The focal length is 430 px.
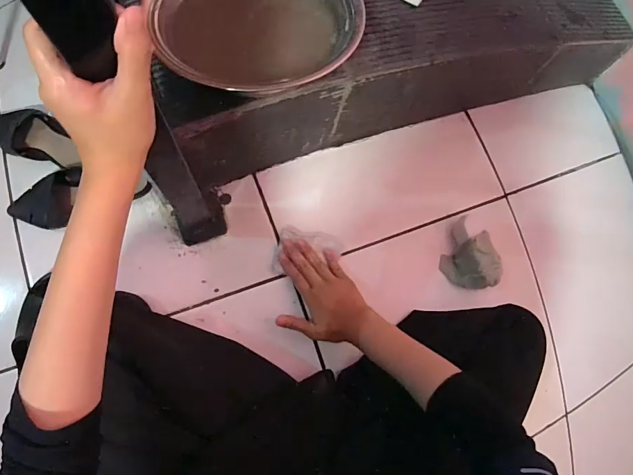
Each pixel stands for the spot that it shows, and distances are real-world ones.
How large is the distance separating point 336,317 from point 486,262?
0.249 meters

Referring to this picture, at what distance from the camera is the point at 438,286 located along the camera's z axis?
2.102 feet

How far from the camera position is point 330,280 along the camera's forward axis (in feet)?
1.914

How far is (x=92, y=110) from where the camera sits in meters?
0.212

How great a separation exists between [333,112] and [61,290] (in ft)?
1.392

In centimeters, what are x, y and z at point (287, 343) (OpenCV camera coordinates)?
(-3.9, 15.1, 60.1)

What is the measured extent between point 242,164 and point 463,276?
378 millimetres

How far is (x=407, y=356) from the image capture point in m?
0.472

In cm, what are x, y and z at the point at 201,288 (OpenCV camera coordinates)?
(-16.7, 7.3, 60.1)

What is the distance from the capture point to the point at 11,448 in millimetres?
202

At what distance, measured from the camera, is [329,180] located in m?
0.662

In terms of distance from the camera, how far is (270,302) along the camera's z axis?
0.609 metres

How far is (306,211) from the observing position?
0.647 meters

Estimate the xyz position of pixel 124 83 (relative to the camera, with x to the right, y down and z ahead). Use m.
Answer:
(-0.100, -0.087, 0.207)

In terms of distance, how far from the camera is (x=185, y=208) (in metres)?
0.505

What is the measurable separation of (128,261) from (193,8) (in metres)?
0.379
